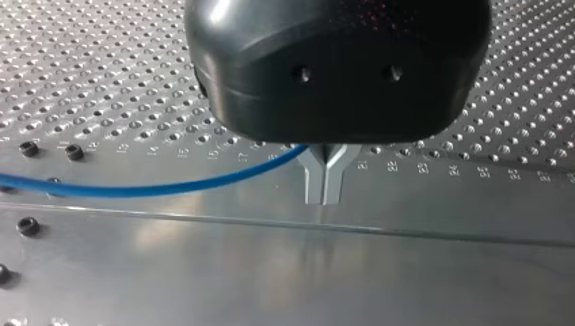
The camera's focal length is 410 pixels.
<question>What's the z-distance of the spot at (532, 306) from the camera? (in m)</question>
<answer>The depth is 0.207 meters.</answer>
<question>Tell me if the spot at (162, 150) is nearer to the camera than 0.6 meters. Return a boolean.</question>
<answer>true</answer>
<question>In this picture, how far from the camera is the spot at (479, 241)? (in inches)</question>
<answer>Close to 9.3 inches.</answer>
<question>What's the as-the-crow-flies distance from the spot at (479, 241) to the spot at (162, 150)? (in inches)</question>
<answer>Approximately 8.1 inches.</answer>
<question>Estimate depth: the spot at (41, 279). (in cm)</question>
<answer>Close to 20.6 centimeters.</answer>
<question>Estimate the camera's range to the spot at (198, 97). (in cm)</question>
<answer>Roughly 32.1 centimeters.</answer>
